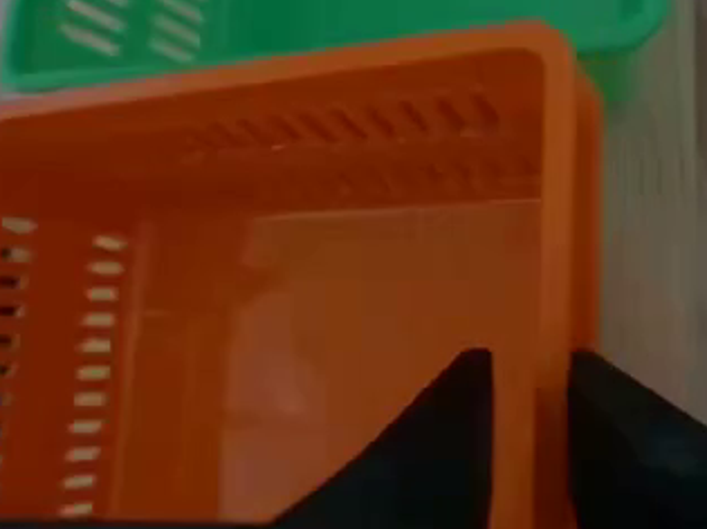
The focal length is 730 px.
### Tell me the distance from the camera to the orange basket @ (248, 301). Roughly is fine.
roughly 0.20 meters

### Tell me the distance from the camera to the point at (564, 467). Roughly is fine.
roughly 0.09 meters

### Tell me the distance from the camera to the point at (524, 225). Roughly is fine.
roughly 0.16 meters

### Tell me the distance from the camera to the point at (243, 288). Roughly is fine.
roughly 0.20 meters

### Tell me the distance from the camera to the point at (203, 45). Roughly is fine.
roughly 0.23 meters

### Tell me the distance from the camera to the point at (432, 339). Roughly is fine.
roughly 0.17 meters

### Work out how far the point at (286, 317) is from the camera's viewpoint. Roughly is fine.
roughly 0.19 meters

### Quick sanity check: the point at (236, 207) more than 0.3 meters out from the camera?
no

